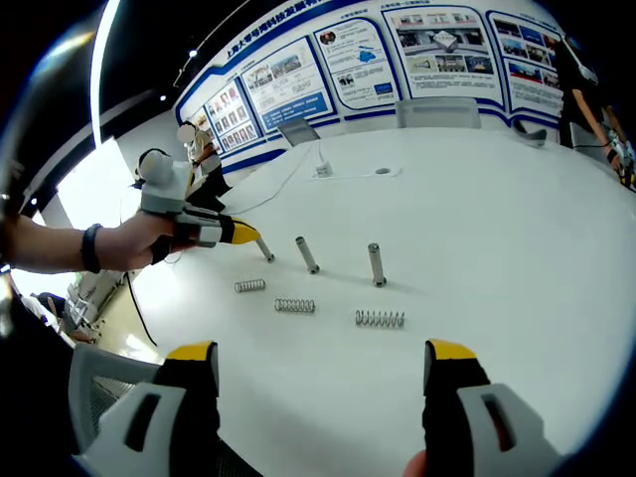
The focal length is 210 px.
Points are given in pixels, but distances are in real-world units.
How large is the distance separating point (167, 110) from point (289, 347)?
17.182 feet

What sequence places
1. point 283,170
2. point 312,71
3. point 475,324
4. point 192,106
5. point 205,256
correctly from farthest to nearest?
1. point 192,106
2. point 312,71
3. point 283,170
4. point 205,256
5. point 475,324

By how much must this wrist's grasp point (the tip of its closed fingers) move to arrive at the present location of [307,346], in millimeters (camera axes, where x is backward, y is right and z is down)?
(-80, -20, 45)

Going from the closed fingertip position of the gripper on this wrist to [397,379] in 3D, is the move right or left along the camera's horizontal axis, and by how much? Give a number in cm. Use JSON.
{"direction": "right", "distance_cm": 6.3}

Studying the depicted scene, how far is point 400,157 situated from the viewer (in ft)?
1.765

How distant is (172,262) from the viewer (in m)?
0.495

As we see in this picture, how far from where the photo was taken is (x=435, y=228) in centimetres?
27.9

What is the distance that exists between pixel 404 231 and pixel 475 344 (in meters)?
0.195

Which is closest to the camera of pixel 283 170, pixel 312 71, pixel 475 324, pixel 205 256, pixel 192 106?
pixel 475 324

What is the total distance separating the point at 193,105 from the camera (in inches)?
106.47

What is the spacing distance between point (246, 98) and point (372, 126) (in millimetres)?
1809

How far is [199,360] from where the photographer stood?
0.247ft

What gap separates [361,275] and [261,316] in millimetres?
140

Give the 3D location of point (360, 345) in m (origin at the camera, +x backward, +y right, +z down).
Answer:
(-0.189, 0.038, 0.098)

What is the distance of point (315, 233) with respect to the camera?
36.6cm

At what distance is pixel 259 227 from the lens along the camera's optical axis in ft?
1.506

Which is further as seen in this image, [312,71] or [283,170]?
[312,71]

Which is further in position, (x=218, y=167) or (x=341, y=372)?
(x=218, y=167)

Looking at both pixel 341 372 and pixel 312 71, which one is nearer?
pixel 341 372

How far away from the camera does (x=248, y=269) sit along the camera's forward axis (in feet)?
1.135

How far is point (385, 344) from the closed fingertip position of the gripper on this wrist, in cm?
8.6

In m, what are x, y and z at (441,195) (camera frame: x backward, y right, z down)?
(-0.338, 0.224, -0.096)

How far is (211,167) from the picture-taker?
6.461ft

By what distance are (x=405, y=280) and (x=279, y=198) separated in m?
0.425

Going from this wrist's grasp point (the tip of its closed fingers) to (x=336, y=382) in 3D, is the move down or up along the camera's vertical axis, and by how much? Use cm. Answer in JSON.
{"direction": "down", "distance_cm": 6.5}

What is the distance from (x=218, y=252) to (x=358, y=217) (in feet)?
1.029

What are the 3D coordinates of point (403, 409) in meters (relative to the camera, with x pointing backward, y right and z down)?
(-0.125, 0.068, 0.137)
